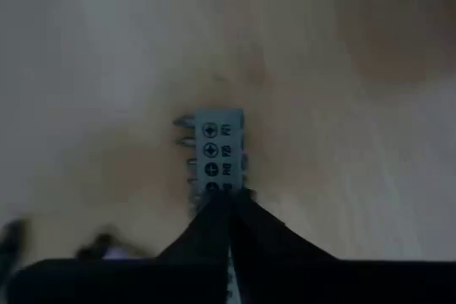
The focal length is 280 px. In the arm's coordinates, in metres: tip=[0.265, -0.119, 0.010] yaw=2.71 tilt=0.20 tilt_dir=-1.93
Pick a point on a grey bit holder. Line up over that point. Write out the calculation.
Grey bit holder: at (216, 152)
Where the gripper would land: (224, 192)
Error right in the image ~ -0.003 m
Error up in the image ~ 0.019 m
Image right, in the arm's axes = (cos(yaw), sin(yaw)) = (cos(2.71), sin(2.71)) = (-0.908, 0.418)
Image up, in the arm's axes = (-sin(yaw), cos(yaw)) = (-0.418, -0.908)
Move = error right * image right + error up * image up = -0.003 * (-0.908, 0.418) + 0.019 * (-0.418, -0.908) = (-0.005, -0.019) m
New position = tip + move = (0.265, -0.119) + (-0.005, -0.019) = (0.260, -0.138) m
Length of the move = sqrt((-0.005)**2 + (-0.019)**2) = 0.01965 m
Lined up to begin with (within 0.02 m)? 0.01965 < 0.02, so yes
